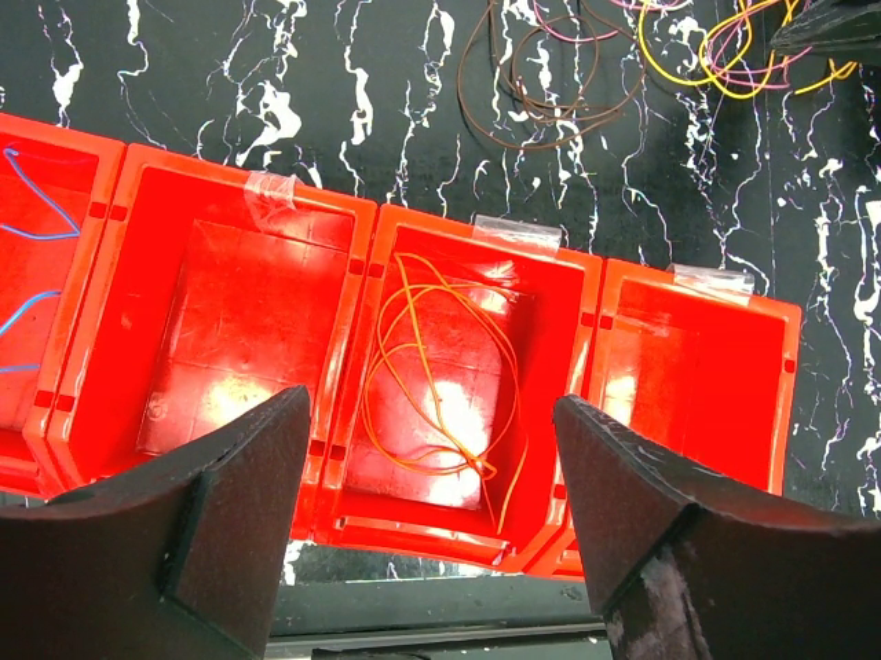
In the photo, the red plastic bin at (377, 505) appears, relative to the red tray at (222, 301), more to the right.
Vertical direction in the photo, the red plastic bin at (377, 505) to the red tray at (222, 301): up.
